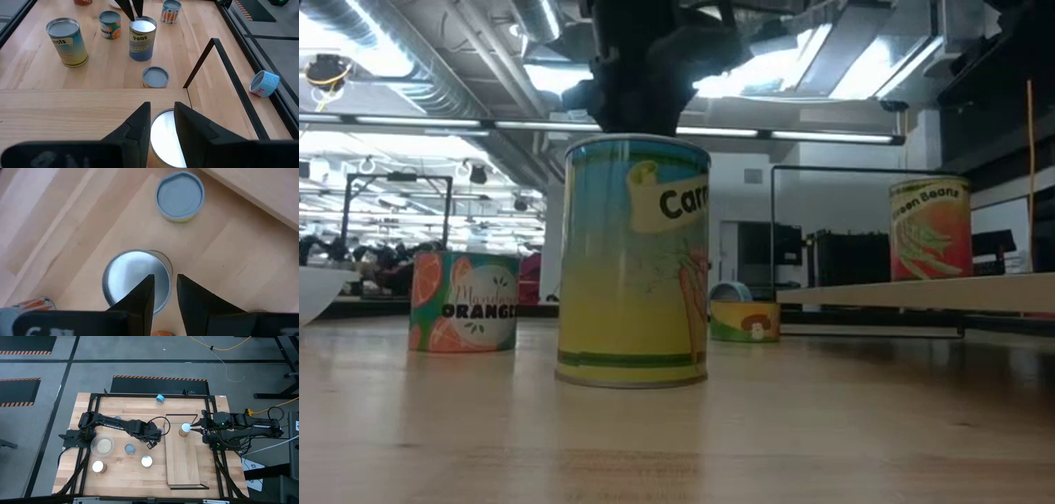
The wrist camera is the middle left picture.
<question>What is the current distance between the fingertips and the small flat can at pixel column 180, row 195? No need to be exact.</question>
<answer>roughly 14 centimetres</answer>
